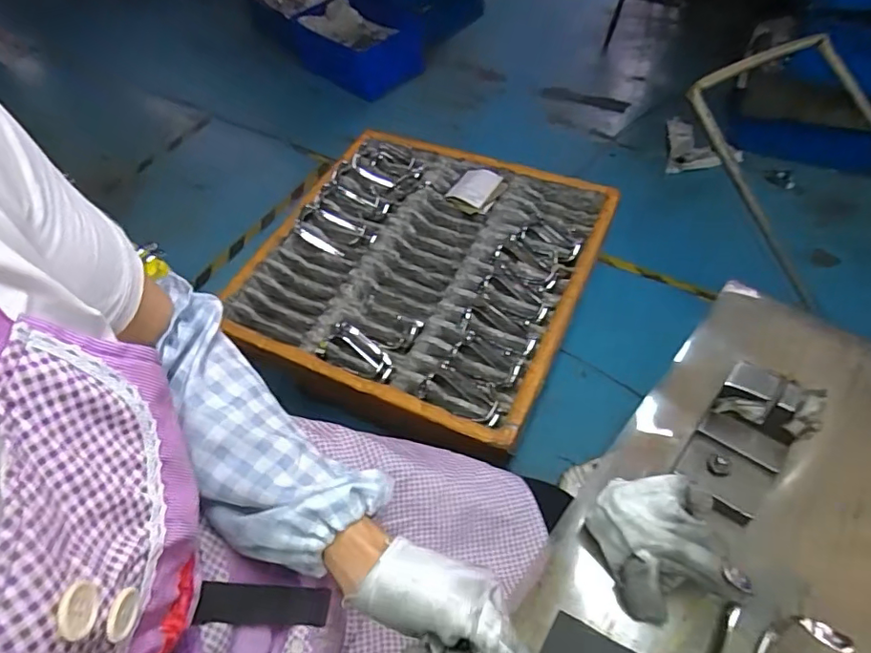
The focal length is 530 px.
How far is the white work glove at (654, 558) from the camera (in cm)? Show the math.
Edges: (613, 479), (663, 623)
Real size ~ 10.7 cm
Size in the image = sqrt((663 - 613)**2 + (623 - 479)**2) = 152 px
Distance = focal length * real size / size in the image = 530 * 10.7 / 152 = 37.3 cm
